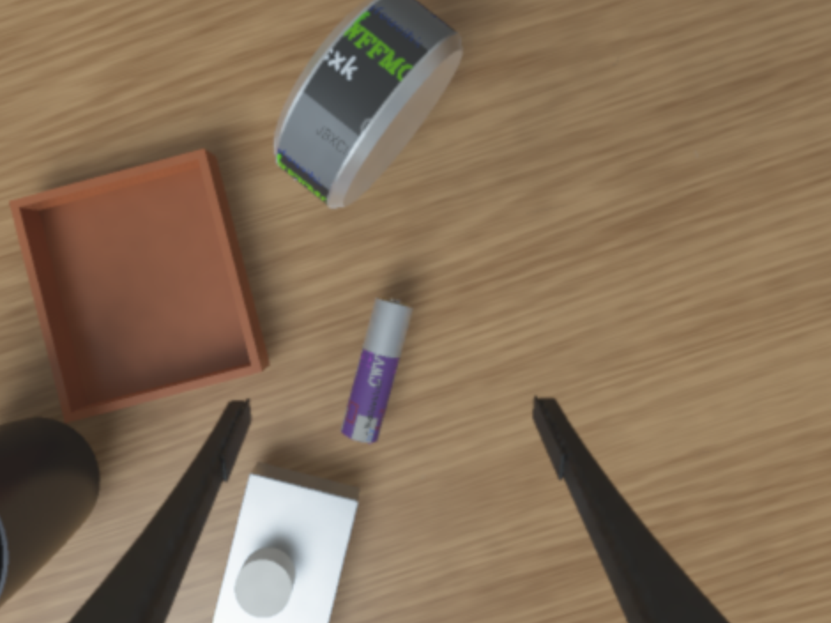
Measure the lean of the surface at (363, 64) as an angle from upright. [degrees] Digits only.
88
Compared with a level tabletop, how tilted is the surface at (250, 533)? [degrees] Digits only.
0
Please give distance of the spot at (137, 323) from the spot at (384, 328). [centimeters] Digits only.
12.2
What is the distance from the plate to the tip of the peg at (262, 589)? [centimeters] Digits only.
1.1
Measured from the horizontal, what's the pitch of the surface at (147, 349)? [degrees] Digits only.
0
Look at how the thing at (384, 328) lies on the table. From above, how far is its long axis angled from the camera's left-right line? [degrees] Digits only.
75
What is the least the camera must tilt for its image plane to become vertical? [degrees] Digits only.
85
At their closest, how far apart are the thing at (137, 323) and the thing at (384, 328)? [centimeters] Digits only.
4.2
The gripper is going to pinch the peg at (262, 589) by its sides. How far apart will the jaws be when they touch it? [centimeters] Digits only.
2.6
